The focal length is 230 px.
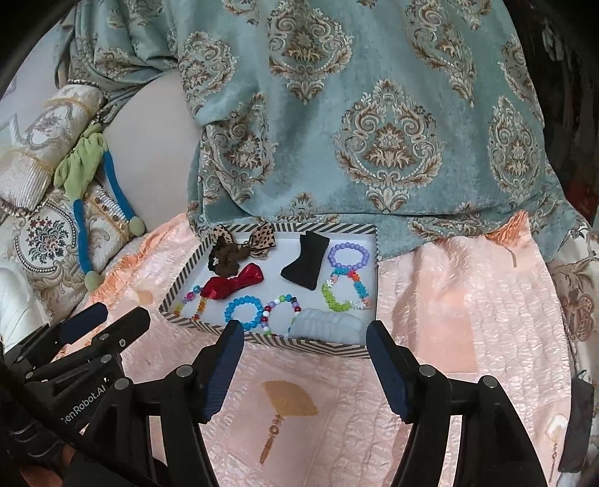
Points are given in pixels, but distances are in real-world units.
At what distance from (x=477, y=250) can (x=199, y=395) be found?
41.7cm

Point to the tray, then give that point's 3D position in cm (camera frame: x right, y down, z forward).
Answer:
(270, 339), at (-3.8, 8.8, 26.7)

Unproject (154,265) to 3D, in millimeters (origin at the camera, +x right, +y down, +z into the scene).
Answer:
(-346, -2, 465)

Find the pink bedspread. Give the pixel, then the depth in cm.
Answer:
[468, 300], 27.3 cm

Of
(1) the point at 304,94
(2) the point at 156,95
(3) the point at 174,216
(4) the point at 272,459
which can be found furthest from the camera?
(3) the point at 174,216

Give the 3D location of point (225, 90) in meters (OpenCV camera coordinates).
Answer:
(-0.166, -0.385, 0.377)

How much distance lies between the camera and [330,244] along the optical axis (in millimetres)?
411

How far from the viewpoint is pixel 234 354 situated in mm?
98

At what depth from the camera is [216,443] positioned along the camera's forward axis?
0.189m

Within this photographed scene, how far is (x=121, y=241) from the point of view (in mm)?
634

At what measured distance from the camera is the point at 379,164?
38.6 cm

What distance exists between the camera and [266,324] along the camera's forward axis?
312 mm

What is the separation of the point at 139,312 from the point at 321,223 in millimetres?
331

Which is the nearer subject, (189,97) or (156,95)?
(189,97)

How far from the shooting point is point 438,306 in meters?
0.282

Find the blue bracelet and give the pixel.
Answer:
(244, 312)

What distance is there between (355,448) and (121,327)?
8.98 inches

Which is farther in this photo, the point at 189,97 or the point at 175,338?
the point at 189,97

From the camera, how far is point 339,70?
0.328 meters

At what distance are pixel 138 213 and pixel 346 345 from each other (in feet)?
2.779
